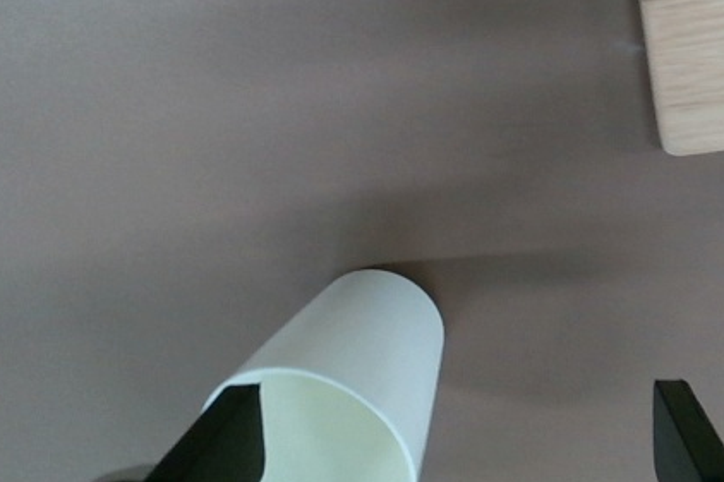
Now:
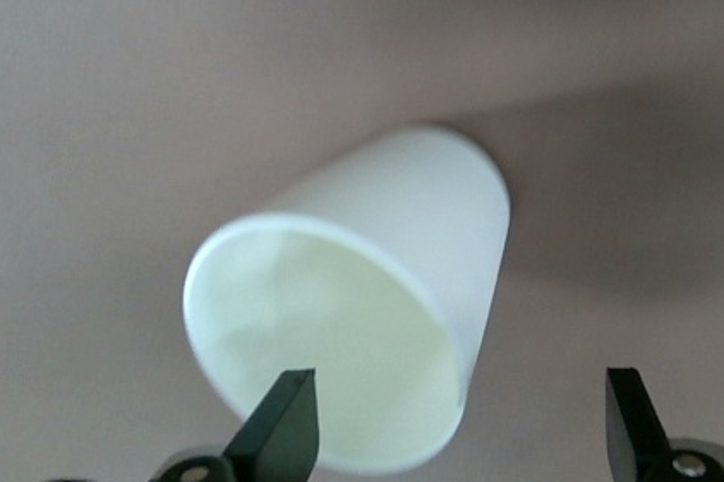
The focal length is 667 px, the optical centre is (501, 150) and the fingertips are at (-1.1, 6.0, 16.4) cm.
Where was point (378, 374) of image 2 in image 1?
[340, 469]
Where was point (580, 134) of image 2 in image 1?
[500, 282]
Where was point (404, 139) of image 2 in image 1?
[361, 282]
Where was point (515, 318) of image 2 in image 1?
[451, 419]
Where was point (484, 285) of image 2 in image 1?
[426, 396]
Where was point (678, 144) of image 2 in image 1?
[576, 294]
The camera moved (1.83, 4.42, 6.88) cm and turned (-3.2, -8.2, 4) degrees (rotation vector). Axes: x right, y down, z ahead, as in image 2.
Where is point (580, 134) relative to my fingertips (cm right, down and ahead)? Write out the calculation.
Same point in image 1: (500, 282)
Lens distortion: small
With the camera's turn undone = (500, 282) rotated by (3.2, 8.2, -4) degrees = (604, 241)
Disparity in y = 241 - 134 = 107 px
Pixels from centre = 241 - 150 = 91 px
Depth = (focal length · move down - pixels from centre · move ahead) / disparity = (667 · 4.42 - 91 · 6.88) / 107 = (2948.14 - 626.08) / 107 = 2322.06 / 107 = 21.7 cm
Right of the camera = (x - centre x) · depth / focal length = (580 - 501) · 21.7 / 667 = 2.6 cm
Down from the camera = (y - centre y) · depth / focal length = (134 - 150) · 21.7 / 667 = -0.5 cm
From the fingertips = (right, down, depth) - fingertips = (2.6, -0.5, 21.7) - (-1.1, 6.0, 16.4) = (3.7, -6.5, 5.3) cm
Between the fingers? no
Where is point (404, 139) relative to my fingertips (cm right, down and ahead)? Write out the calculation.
Same point in image 1: (361, 282)
Lens distortion: small
With the camera's turn undone = (361, 282) rotated by (3.2, 8.2, -4) degrees = (467, 247)
Disparity in y = 247 - 139 = 108 px
Pixels from centre = 247 - 150 = 97 px
Depth = (focal length · move down - pixels from centre · move ahead) / disparity = (667 · 4.42 - 97 · 6.88) / 108 = (2948.14 - 667.36) / 108 = 2280.78 / 108 = 21.1 cm
Right of the camera = (x - centre x) · depth / focal length = (404 - 501) · 21.1 / 667 = -3.1 cm
Down from the camera = (y - centre y) · depth / focal length = (139 - 150) · 21.1 / 667 = -0.3 cm
From the fingertips = (right, down, depth) - fingertips = (-3.1, -0.3, 21.1) - (-1.1, 6.0, 16.4) = (-2.0, -6.3, 4.7) cm
Between the fingers? no
